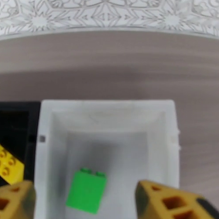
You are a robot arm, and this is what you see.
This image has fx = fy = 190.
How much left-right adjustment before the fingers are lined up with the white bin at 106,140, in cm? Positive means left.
-2.1
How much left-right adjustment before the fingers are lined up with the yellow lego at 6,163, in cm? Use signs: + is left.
10.2
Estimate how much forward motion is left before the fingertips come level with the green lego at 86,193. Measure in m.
0.043
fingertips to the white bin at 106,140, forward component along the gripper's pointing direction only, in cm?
11.2
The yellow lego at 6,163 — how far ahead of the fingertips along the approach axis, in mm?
84
